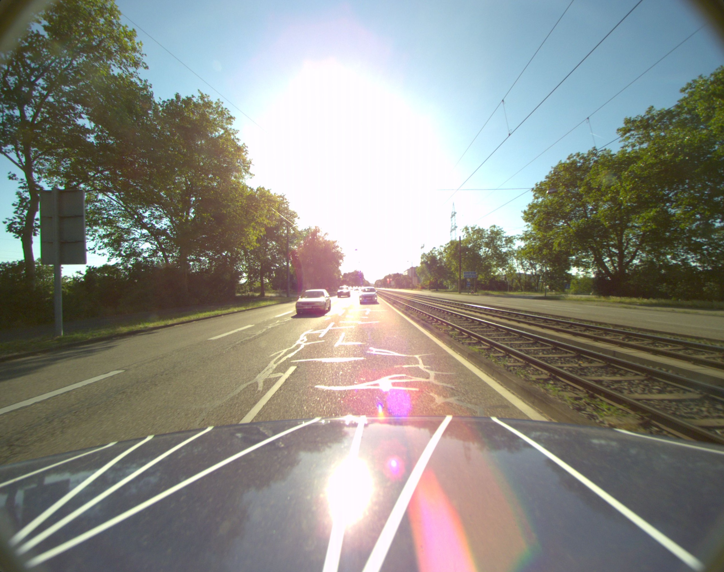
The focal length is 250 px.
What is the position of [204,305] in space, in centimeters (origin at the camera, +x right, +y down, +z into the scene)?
(-1562, 161, 2495)

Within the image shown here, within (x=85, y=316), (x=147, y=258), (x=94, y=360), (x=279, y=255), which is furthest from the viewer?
(x=279, y=255)

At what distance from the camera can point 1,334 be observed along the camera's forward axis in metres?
9.84

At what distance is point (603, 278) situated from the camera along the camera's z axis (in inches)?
1215

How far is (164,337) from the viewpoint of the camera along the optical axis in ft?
30.3

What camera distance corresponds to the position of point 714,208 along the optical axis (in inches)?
618

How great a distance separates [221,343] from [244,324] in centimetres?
396

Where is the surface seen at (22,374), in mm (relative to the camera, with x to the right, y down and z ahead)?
(-7272, 1826, 5423)

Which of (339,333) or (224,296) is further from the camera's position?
(224,296)

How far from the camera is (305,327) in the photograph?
10.6m

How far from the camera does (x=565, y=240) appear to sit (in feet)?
90.2

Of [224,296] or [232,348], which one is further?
[224,296]

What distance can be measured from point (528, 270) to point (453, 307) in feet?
227

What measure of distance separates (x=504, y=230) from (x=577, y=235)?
101 ft

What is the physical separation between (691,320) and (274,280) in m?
43.2

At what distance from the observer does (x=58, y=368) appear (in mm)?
5806

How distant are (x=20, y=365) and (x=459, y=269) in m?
53.1

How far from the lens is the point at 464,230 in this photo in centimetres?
5430

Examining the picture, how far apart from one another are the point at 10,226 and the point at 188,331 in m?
9.80

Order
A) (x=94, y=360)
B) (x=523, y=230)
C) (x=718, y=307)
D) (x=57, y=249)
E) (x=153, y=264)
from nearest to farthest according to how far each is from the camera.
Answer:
(x=94, y=360)
(x=57, y=249)
(x=718, y=307)
(x=153, y=264)
(x=523, y=230)

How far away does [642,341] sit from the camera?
6923 millimetres

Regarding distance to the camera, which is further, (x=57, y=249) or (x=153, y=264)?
(x=153, y=264)

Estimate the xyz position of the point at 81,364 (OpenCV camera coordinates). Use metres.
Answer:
(-6.79, 1.81, 6.11)
